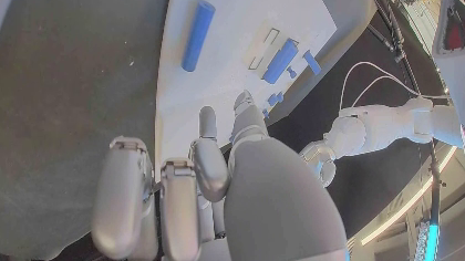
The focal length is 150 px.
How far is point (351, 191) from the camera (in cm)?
87.1
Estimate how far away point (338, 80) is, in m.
0.654
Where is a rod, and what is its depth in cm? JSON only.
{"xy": [199, 35], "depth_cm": 10.2}
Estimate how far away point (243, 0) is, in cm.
11.2
